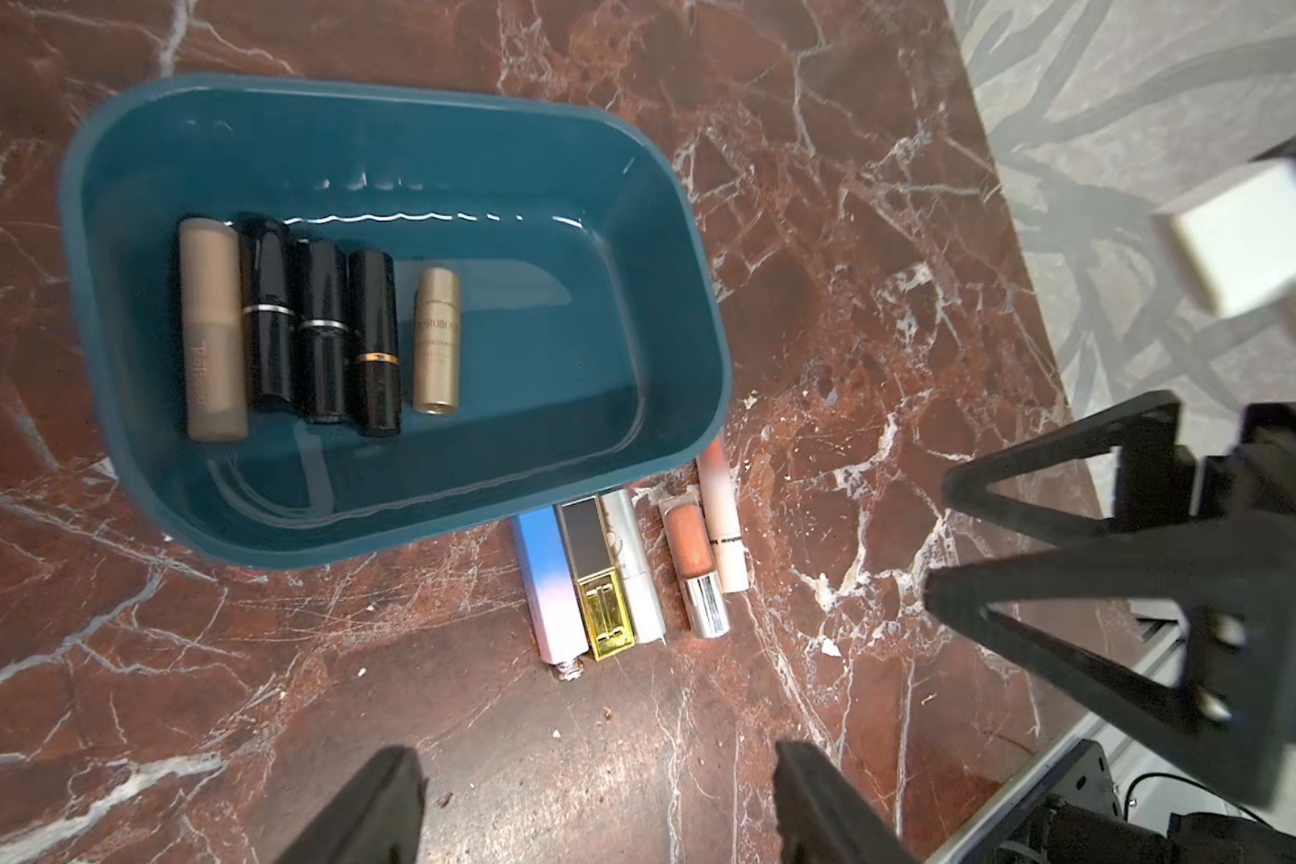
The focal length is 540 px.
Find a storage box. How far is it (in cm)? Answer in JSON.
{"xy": [538, 378], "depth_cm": 29.6}
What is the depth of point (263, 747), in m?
0.220
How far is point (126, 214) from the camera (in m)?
0.198
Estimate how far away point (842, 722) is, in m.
0.352
